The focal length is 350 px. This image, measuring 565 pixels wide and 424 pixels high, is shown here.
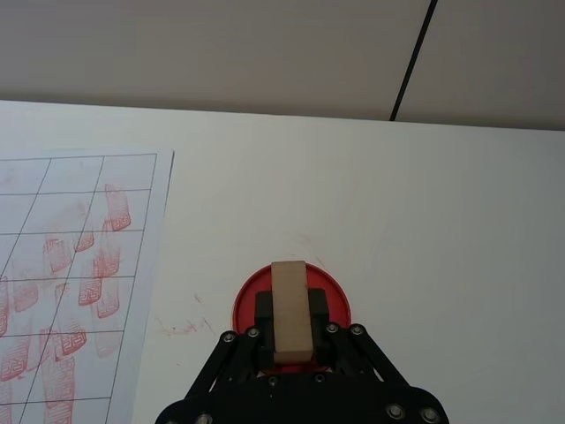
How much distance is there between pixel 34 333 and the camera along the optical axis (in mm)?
193

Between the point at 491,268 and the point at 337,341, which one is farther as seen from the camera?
the point at 491,268

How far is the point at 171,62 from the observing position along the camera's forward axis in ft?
0.857

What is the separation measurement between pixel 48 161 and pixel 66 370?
0.148 m

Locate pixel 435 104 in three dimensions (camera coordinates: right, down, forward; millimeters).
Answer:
(124, -87, 280)

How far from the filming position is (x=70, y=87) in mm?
283

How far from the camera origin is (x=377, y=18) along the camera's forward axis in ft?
0.744

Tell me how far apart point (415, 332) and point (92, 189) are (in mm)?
228

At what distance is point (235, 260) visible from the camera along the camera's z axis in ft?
0.710

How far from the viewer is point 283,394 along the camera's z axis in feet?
0.359

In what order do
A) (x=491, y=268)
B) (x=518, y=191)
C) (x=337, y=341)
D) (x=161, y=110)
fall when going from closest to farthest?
(x=337, y=341), (x=491, y=268), (x=518, y=191), (x=161, y=110)

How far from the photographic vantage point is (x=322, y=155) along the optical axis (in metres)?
0.258

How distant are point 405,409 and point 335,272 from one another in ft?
0.378

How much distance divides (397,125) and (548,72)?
11.1 cm

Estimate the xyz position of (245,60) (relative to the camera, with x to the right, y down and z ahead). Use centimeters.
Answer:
(-2.7, -11.3, 25.7)

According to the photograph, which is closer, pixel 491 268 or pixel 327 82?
pixel 491 268

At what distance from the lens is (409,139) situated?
267 millimetres

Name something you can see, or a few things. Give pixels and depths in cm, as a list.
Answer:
- stamp (289, 286): 16.8 cm
